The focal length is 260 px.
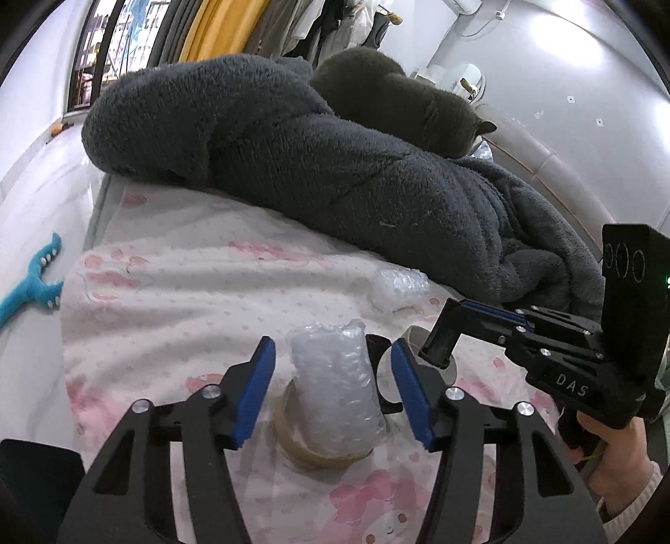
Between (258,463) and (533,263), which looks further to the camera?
(533,263)

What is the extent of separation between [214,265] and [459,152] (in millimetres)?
332

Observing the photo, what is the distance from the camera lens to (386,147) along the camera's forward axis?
9.29 inches

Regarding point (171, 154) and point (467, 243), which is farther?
point (467, 243)

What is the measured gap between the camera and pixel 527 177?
126.2 cm

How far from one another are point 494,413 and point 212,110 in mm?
249

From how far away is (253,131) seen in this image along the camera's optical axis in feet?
0.622

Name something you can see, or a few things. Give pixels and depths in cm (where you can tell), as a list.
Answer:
- pink bed sheet (176, 293): 13.3 cm
- blue toy (29, 289)
- brown tape roll (310, 454): 9.3 cm
- grey cat (402, 101): 30.4 cm
- dark grey fleece blanket (335, 168): 22.3 cm

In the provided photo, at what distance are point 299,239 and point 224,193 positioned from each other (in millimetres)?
87

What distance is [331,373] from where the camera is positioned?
0.319 ft

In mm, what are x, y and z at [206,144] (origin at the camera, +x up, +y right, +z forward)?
(110, -105, 174)

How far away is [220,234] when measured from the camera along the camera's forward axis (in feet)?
0.618

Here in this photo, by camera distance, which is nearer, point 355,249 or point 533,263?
point 355,249

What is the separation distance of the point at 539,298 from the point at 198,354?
1.424ft

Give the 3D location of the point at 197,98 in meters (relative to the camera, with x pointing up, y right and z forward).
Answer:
(0.137, -0.104, 0.140)

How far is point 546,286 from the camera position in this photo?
11.72 inches

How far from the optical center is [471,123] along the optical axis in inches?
10.78

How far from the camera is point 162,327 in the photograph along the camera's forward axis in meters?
0.117
